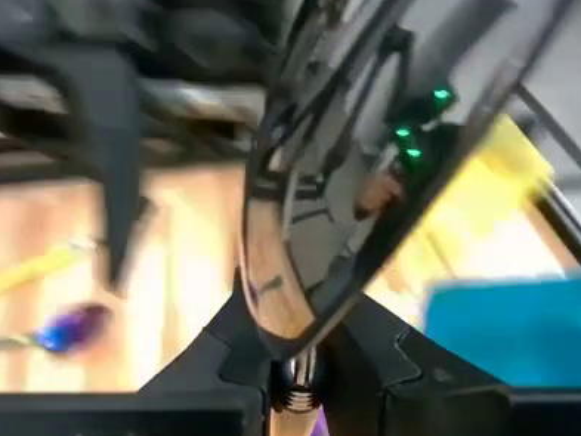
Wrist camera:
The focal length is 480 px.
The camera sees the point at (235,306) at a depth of 8.4 centimeters.
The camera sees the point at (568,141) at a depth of 206.0 centimeters.
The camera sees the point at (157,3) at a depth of 16.3 centimeters.
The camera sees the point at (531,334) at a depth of 45.3 centimeters.
